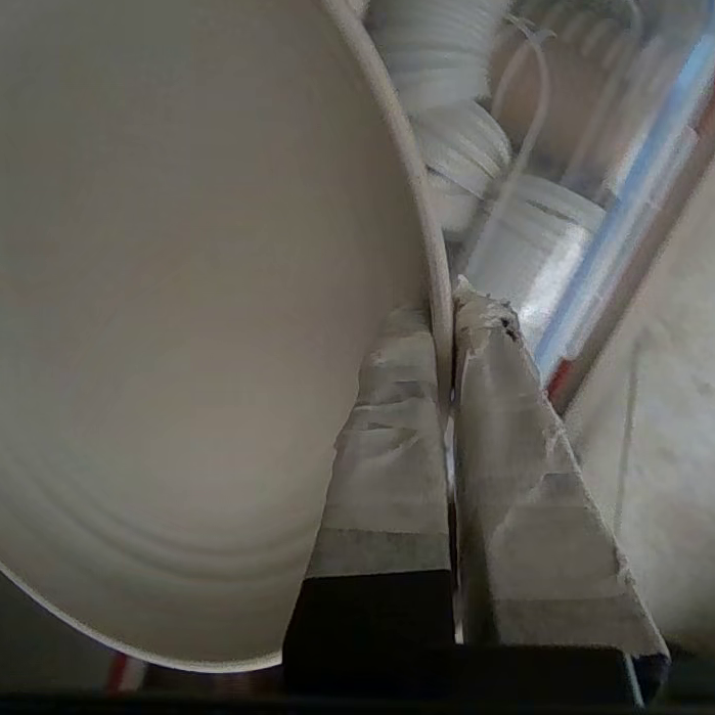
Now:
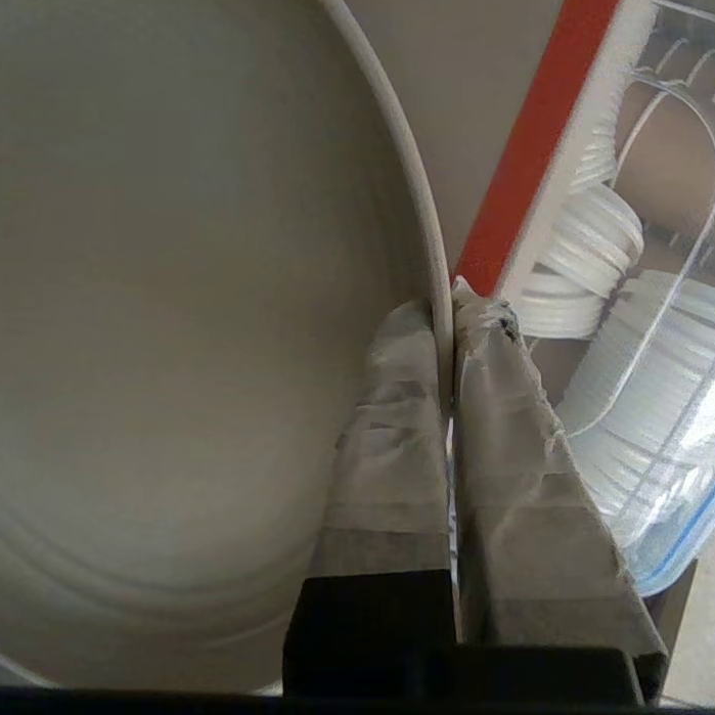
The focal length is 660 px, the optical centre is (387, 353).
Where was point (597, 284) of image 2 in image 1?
[473, 186]
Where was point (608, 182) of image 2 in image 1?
[481, 102]
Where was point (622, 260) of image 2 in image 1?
[492, 167]
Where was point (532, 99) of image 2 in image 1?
out of view
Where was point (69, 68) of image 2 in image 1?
out of view
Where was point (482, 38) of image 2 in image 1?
out of view
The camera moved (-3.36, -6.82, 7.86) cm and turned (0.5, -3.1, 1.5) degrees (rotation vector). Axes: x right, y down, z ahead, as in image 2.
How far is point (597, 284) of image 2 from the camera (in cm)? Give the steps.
In image 1: (473, 186)
Lens distortion: small
Corrected for the turn = (473, 186) rotated by (-0.5, 3.1, -1.5) degrees = (505, 188)
Parallax in y = 188 − 284 = -96 px
Pixels from centre = 188 − 353 = -165 px
Depth = (focal length × move down − pixels from centre × move ahead) ÷ parallax = (660 × (-6.82) − (-165) × 7.86) ÷ (-96) = (-4501.2 − (-1296.9)) ÷ (-96) = -3204.3 ÷ (-96) = 33.4 cm
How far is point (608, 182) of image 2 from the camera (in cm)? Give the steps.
In image 1: (481, 102)
Lens distortion: small
Corrected for the turn = (481, 102) rotated by (-0.5, 3.1, -1.5) degrees = (511, 104)
Parallax in x = 511 − 608 = -97 px
Pixels from centre = 511 − 387 = 124 px
Depth = (focal length × move right − pixels from centre × move ahead) ÷ parallax = (660 × (-3.36) − 124 × 7.86) ÷ (-97) = (-2217.6 − 974.64) ÷ (-97) = -3192.24 ÷ (-97) = 32.9 cm
